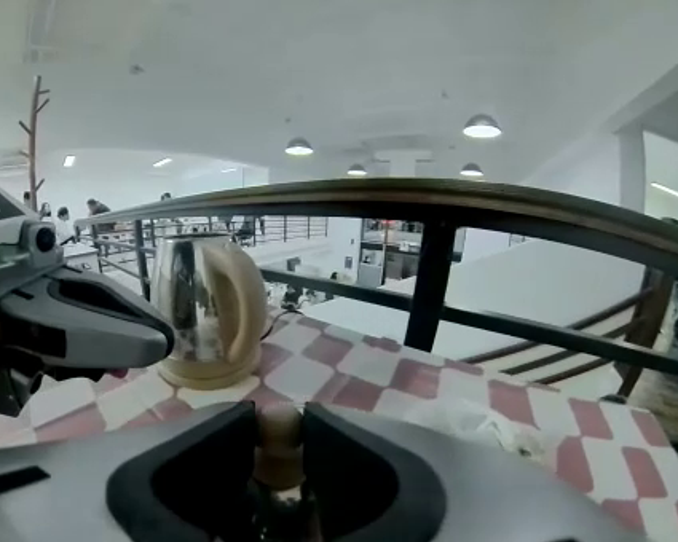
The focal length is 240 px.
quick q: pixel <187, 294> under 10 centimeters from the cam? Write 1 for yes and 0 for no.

0

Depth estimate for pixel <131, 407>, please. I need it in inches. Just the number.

7.6

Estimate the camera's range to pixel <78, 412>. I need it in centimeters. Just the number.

15.1

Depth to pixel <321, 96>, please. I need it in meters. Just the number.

4.182

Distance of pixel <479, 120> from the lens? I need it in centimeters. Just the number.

298.0

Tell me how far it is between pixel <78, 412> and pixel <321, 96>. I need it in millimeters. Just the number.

5391

